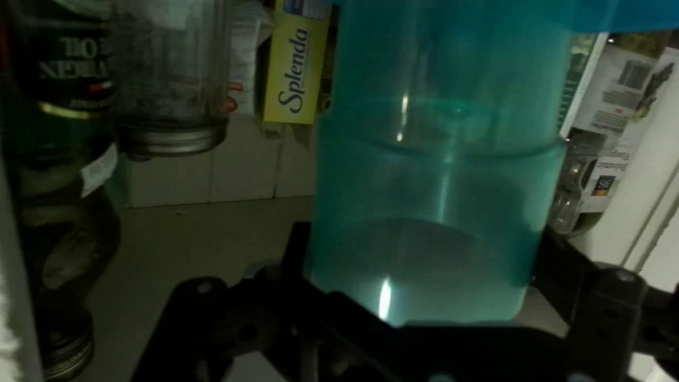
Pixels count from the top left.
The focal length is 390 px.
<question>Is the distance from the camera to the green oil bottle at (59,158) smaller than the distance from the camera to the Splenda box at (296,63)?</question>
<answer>yes</answer>
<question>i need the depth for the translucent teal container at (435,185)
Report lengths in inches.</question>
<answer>4.9 in</answer>
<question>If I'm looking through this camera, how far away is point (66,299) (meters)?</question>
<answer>0.162 m</answer>
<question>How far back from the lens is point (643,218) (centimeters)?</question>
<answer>34.7 cm</answer>
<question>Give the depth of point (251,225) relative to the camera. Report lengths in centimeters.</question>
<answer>43.5 cm</answer>
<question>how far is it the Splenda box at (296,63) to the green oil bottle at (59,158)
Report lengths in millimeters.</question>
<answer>222 mm</answer>
